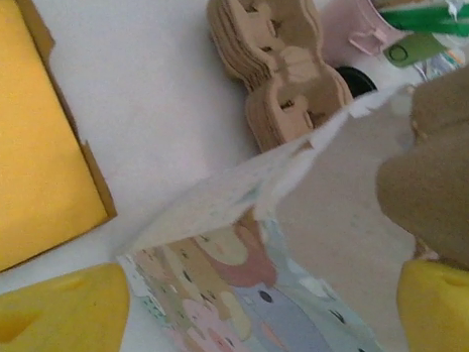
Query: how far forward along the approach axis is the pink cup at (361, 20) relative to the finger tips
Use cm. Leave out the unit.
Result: 38.8
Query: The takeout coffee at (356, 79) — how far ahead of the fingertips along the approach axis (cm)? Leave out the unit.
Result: 40.7
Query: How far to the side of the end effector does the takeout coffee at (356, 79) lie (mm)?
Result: 121 right
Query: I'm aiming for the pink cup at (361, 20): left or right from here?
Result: right
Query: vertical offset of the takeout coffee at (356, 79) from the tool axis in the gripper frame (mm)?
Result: 79 down
